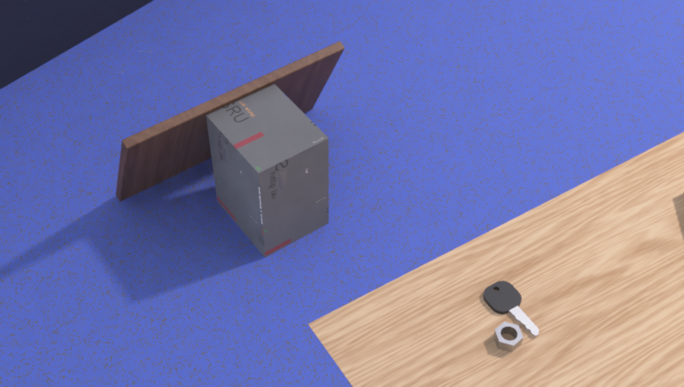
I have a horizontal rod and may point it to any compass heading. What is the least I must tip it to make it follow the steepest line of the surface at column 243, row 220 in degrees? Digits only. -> 90
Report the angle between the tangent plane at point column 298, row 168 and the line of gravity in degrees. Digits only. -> 0
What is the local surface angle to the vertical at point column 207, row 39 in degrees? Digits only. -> 90
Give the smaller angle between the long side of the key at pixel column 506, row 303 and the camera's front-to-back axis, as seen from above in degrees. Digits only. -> 33
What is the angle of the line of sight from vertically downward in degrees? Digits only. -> 42
